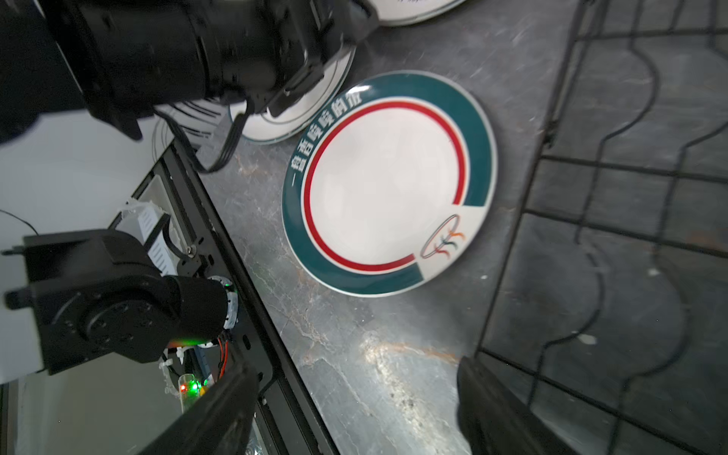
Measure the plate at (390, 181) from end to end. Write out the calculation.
Actual span ≈ 20.1 cm
Endpoints: (325, 285), (454, 82)
Span in pixels = √((454 − 325)² + (285 − 82)²) = 241 px
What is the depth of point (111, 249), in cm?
18.1
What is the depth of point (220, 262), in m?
0.304
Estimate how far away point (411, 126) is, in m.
0.244
